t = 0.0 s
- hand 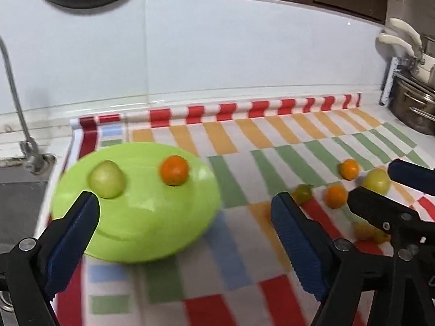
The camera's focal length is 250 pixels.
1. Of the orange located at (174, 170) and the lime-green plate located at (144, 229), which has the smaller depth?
lime-green plate
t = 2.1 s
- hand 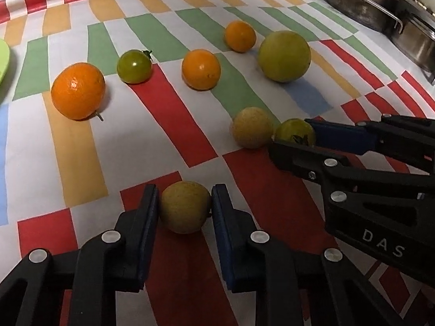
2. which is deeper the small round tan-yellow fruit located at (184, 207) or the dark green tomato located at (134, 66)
dark green tomato
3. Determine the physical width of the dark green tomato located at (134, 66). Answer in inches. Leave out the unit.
1.1
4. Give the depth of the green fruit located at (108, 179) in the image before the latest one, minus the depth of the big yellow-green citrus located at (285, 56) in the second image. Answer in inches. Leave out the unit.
4.1
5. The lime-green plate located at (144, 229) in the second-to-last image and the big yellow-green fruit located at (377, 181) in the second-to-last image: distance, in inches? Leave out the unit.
13.3
